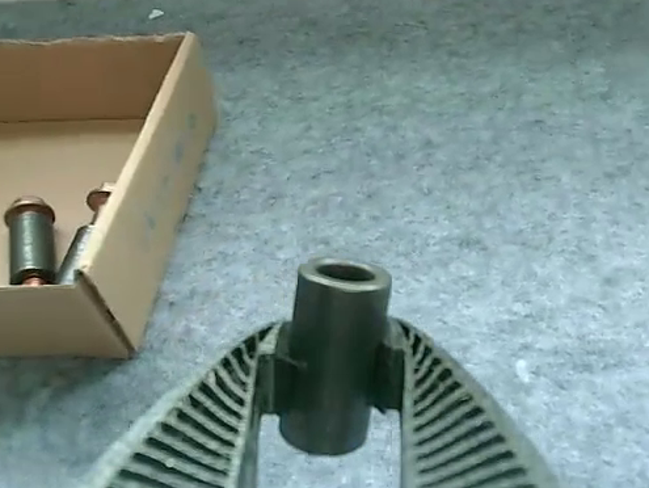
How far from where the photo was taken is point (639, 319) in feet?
0.729

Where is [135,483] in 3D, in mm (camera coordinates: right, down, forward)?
(-25, 31, 81)

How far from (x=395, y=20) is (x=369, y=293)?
32.1cm

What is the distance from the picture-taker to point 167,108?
0.855 feet

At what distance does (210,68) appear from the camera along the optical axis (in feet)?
1.211

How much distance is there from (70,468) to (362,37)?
0.286 metres

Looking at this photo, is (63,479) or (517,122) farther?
(517,122)

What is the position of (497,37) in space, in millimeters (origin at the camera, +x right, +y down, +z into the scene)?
(107, -128, 356)

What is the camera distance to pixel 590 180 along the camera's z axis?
27.1cm

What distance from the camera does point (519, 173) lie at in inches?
11.01

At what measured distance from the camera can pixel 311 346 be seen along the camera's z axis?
10.9 cm

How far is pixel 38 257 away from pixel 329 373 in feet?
0.628

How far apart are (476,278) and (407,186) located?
0.062 meters

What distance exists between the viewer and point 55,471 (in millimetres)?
214

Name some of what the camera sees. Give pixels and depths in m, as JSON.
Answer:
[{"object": "dark sleeve", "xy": [340, 302], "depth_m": 0.104}, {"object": "cardboard box", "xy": [147, 215], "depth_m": 0.244}]

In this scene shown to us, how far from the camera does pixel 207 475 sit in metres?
0.083

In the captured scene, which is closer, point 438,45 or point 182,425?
point 182,425

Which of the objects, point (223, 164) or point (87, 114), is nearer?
point (223, 164)
